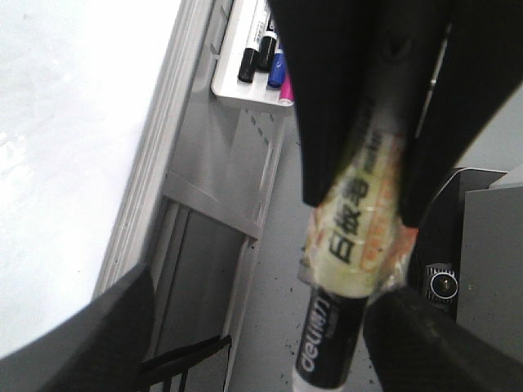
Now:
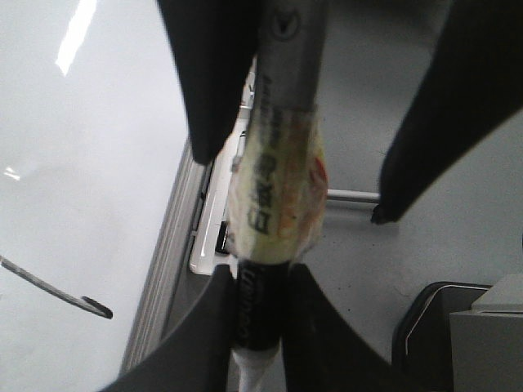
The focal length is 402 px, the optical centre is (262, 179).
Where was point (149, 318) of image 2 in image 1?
[174, 80]
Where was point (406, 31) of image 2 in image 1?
out of view
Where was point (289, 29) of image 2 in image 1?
moved
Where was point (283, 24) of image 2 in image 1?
moved
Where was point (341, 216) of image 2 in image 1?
hidden
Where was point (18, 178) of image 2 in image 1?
out of view
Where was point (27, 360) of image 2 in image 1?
[57, 85]
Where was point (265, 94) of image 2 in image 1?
moved
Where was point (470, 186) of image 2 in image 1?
hidden
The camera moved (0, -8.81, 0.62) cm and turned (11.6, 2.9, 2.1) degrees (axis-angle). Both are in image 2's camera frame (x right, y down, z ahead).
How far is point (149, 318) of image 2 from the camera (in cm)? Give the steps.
Same point in image 1: (174, 80)
Lens distortion: small
Without the rotation = (174, 80) rotated by (-11.6, -2.9, -2.1) degrees = (153, 166)
Disparity in y = 166 − 318 = -152 px
Pixels from centre = 166 − 179 = -13 px
Depth = (focal length × move down − pixels from centre × move ahead) ÷ disparity = (402 × (-8.81) − (-13) × 0.62) ÷ (-152) = (-3541.62 − (-8.06)) ÷ (-152) = -3533.56 ÷ (-152) = 23.2 cm
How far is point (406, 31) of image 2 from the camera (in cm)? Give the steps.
Same point in image 1: out of view, so can't triangulate
Estimated depth ≈ 135.2 cm
